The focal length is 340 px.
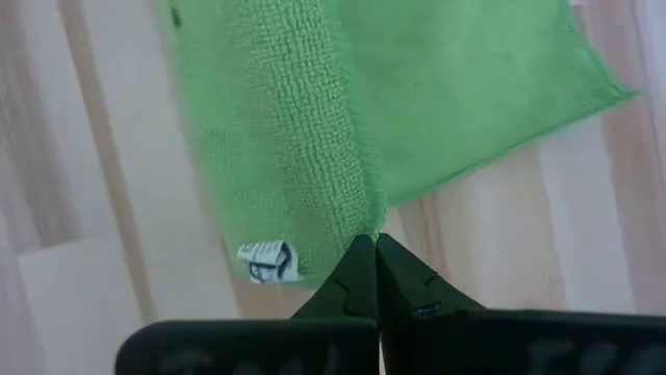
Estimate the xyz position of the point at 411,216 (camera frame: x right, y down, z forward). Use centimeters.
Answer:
(4.0, 1.4, 17.2)

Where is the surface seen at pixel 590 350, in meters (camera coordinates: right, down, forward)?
(0.027, 0.017, 0.035)

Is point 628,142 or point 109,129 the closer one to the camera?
point 109,129

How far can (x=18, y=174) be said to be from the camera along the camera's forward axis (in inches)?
5.86

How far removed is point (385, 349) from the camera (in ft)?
0.271

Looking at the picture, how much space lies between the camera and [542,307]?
0.610 ft

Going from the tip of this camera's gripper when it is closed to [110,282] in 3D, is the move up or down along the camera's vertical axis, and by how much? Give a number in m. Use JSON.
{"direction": "down", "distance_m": 0.025}

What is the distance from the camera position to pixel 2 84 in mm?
148

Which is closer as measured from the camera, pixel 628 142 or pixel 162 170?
pixel 162 170

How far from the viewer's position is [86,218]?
15.3 centimetres

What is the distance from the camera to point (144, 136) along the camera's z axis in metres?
0.156

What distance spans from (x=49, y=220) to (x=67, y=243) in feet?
0.042

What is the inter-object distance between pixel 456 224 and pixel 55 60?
0.675 feet

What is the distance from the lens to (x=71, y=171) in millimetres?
152

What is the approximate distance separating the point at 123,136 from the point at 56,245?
0.057 metres

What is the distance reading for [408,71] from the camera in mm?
168

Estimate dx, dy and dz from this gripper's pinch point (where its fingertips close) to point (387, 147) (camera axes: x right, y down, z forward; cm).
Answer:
(1.6, -3.9, 5.8)

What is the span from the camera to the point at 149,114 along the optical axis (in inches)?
6.14

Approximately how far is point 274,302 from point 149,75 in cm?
12.3

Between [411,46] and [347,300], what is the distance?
14.4 centimetres

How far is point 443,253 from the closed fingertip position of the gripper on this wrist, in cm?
8.4

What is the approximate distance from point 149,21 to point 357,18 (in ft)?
0.322

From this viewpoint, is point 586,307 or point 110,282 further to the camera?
point 586,307

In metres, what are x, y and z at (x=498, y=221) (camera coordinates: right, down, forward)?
(0.089, 0.017, 0.181)

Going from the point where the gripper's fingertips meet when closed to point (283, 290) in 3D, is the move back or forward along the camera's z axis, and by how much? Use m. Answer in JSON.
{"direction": "forward", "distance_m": 0.057}
